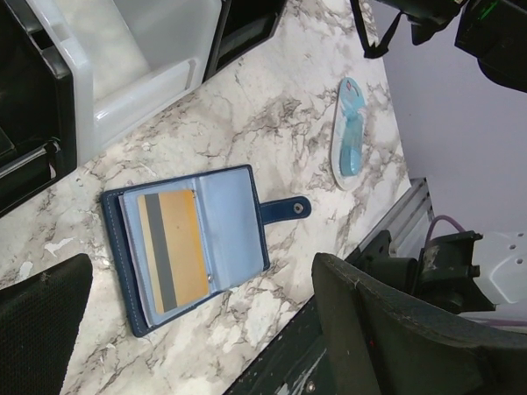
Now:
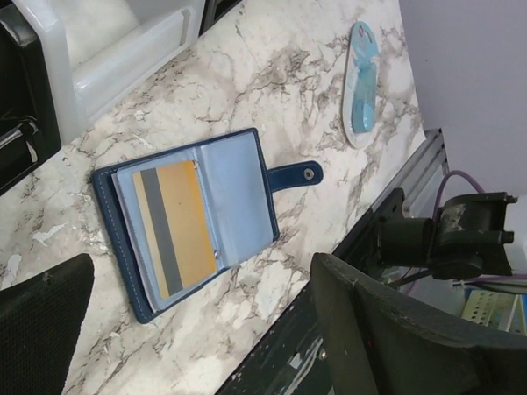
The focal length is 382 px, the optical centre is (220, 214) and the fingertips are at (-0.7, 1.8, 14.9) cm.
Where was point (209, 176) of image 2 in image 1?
[205, 205]
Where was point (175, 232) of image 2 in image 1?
[172, 253]
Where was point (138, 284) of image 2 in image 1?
[135, 298]
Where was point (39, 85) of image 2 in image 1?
[66, 111]
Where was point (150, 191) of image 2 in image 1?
[152, 214]
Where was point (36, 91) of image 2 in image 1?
[63, 116]
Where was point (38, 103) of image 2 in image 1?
[63, 126]
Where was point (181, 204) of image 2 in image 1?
[180, 228]
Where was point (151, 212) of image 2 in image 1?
[151, 233]
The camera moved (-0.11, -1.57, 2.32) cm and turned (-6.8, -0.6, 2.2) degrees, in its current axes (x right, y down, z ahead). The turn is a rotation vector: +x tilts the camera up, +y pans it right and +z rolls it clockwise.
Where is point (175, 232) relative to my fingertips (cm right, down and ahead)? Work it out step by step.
Same point in image 1: (172, 253)
Lens distortion: small
Without the rotation = (172, 253) rotated by (6.8, 0.6, -2.2) degrees = (177, 209)
Disparity in y = 209 - 232 = -23 px
Pixels from centre = 209 - 214 = -5 px
Depth = (focal length * move down - pixels from centre * move ahead) / disparity = (382 * (-1.57) - (-5) * 2.32) / (-23) = (-599.74 - (-11.6)) / (-23) = -588.14 / (-23) = 25.6 cm
Right of the camera = (x - centre x) * depth / focal length = (175 - 220) * 25.6 / 382 = -3.0 cm
Down from the camera = (y - centre y) * depth / focal length = (232 - 214) * 25.6 / 382 = 1.2 cm
From the fingertips = (right, down, depth) - fingertips = (-3.0, 1.2, 25.6) - (-0.7, 1.8, 14.9) = (-2.3, -0.6, 10.7) cm
Between the fingers? no
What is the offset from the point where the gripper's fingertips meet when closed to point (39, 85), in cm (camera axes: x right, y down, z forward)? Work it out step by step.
Same point in image 1: (66, 111)
Lens distortion: small
Without the rotation = (66, 111) rotated by (6.8, 0.6, -2.2) degrees = (60, 67)
Disparity in x = 60 - 39 = 21 px
Pixels from centre = 60 - 220 = -160 px
Depth = (focal length * move right - pixels from centre * move ahead) / disparity = (382 * (-0.11) - (-160) * 2.32) / 21 = (-42.02 - (-371.2)) / 21 = 329.18 / 21 = 15.7 cm
Right of the camera = (x - centre x) * depth / focal length = (39 - 220) * 15.7 / 382 = -7.4 cm
Down from the camera = (y - centre y) * depth / focal length = (85 - 214) * 15.7 / 382 = -5.3 cm
From the fingertips = (right, down, depth) - fingertips = (-7.4, -5.3, 15.7) - (-0.7, 1.8, 14.9) = (-6.7, -7.1, 0.8) cm
Between the fingers? no
